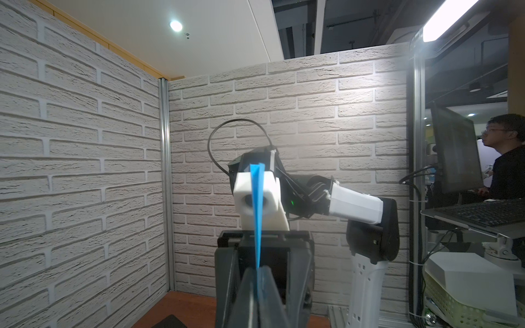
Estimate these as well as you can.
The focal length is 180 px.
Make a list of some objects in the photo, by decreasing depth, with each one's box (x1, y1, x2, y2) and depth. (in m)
light green plastic basket: [423, 271, 525, 328], 0.582 m
black monitor: [431, 106, 484, 193], 0.521 m

